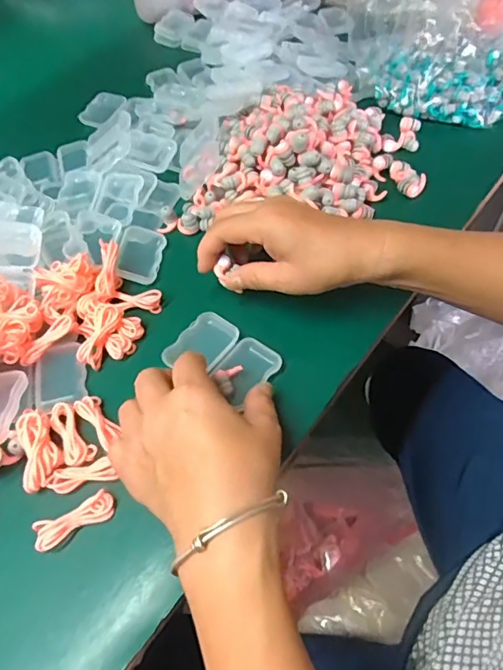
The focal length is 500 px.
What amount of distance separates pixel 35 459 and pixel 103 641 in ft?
0.375

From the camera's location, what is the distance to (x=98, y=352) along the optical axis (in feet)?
1.216

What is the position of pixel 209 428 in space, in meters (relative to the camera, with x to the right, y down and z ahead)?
(-0.022, 0.048, 0.258)

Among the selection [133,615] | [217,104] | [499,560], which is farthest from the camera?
[217,104]

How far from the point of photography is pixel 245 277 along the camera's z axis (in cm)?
36.4

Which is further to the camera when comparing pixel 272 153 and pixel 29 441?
pixel 272 153

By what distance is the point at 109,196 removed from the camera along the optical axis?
0.467 metres

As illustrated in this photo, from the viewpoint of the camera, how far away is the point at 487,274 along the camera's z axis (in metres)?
0.331

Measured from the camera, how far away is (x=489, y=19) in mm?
581

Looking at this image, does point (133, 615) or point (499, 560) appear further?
point (499, 560)

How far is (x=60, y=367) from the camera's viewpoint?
372 mm

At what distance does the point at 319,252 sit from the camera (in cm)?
32.9

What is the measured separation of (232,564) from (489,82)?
1.716 feet

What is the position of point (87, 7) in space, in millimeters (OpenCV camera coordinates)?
(-262, -524, 796)

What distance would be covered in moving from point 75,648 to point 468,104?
1.850 feet

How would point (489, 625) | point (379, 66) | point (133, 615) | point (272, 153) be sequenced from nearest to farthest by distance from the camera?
1. point (133, 615)
2. point (489, 625)
3. point (272, 153)
4. point (379, 66)

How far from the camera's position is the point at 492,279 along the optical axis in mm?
332

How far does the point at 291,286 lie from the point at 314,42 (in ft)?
1.384

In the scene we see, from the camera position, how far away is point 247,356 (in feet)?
1.199

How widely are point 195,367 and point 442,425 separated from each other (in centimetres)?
36.3

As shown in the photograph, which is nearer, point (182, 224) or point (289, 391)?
point (289, 391)

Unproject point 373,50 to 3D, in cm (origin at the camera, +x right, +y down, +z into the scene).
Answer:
(13.8, -32.2, 56.1)

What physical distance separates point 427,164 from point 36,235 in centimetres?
36.6
